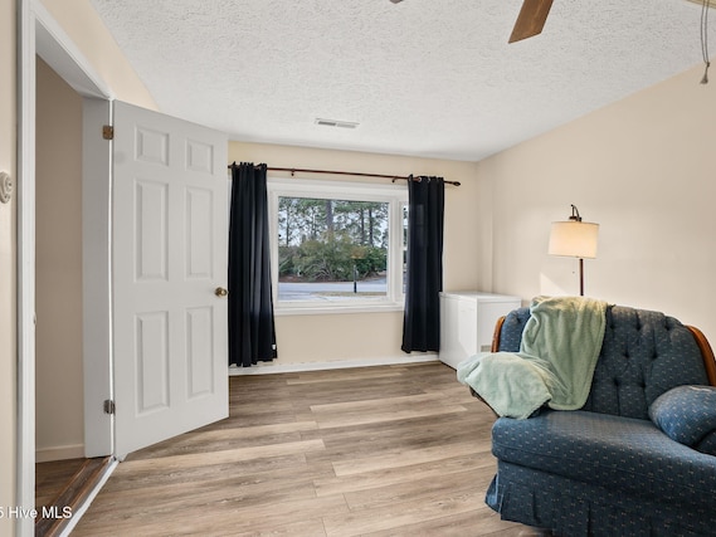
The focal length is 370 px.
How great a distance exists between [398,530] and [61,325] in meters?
2.04

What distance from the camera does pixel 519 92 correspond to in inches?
104

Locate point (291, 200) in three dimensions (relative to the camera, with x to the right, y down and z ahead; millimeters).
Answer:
(-718, -732, 4035)

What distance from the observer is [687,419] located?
56.6 inches

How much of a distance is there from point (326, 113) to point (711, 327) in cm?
297

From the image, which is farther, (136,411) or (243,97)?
(243,97)

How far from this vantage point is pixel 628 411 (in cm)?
177

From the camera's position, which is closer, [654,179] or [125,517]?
[125,517]

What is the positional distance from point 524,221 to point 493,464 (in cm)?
241

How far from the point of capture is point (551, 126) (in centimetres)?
329

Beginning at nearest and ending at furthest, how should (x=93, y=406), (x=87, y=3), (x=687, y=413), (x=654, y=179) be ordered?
1. (x=687, y=413)
2. (x=87, y=3)
3. (x=93, y=406)
4. (x=654, y=179)

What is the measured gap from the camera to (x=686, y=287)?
2.34m

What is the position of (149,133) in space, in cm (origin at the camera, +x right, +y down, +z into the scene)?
(-126, -81, 227)

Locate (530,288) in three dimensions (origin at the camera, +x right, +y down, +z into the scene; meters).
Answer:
(1.68, 0.20, 3.65)

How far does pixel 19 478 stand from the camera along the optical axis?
1.29m

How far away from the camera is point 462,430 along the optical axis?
2.57 m

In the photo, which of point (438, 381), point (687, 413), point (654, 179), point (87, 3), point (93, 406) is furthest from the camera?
point (438, 381)

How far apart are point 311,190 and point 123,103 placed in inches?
80.2

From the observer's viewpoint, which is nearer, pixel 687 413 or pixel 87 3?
pixel 687 413

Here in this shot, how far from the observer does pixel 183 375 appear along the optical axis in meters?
2.48

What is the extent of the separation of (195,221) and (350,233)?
1.98 m

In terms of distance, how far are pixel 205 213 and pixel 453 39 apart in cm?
187

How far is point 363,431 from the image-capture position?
2.54 m
